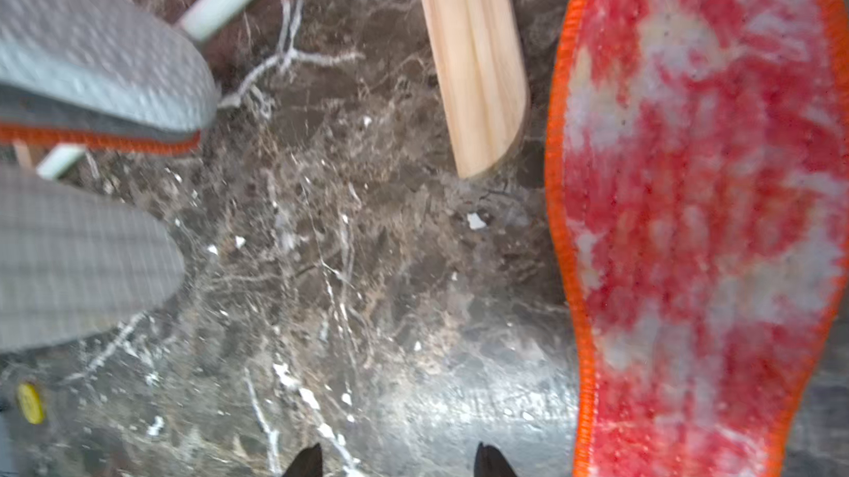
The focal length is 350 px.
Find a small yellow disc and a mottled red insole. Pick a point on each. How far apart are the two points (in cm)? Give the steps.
Small yellow disc: pixel (28, 399), depth: about 45.3 cm
Mottled red insole: pixel (708, 167), depth: about 10.2 cm
Difference across the image: about 60.2 cm
Depth difference = 45.3 - 10.2 = 35.1 cm
Straight-line distance = sqrt(difference across the image^2 + depth difference^2) = sqrt(60.2^2 + 35.1^2) = 69.7 cm
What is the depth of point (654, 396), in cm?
11.6
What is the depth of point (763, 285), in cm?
9.9
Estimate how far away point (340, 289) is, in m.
0.185
